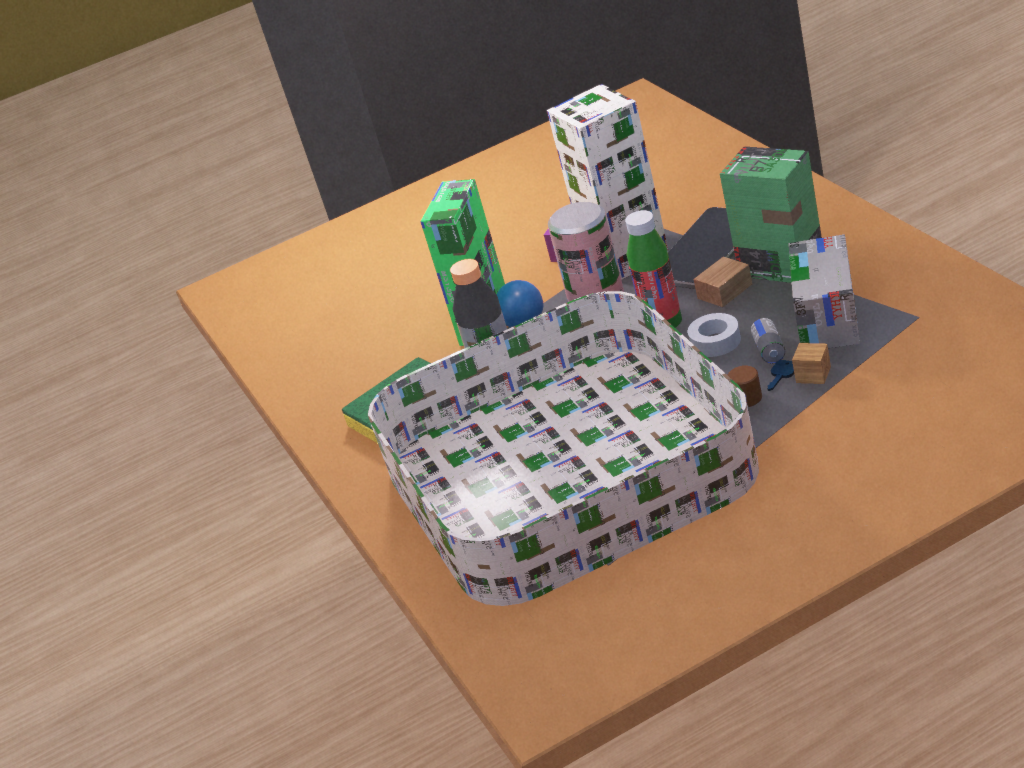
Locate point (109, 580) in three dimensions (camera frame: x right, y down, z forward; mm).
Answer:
(-699, 341, 2838)

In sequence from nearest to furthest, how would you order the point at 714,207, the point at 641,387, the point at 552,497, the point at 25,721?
the point at 552,497 → the point at 641,387 → the point at 714,207 → the point at 25,721

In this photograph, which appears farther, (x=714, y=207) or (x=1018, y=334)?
(x=714, y=207)

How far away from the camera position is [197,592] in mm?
2752

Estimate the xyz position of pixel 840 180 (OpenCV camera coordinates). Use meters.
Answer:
(0.671, -0.416, 3.336)

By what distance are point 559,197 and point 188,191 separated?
211.4cm

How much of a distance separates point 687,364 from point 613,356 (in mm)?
143

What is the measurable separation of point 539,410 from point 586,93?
15.34 inches

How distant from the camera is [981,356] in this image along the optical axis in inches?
65.01

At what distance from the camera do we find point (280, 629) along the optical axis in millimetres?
2623

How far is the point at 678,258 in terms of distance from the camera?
192.5 centimetres

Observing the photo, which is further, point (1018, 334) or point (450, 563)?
point (1018, 334)

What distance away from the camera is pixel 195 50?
483.3 cm

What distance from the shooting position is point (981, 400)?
5.234 ft

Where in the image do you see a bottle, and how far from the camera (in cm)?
(651, 267), 177.4 cm

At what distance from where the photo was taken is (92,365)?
3.461 m

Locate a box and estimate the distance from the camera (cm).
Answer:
[769, 208], 179.2 cm

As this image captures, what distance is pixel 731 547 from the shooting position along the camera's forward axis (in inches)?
59.49

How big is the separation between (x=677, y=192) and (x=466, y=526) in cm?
64.2
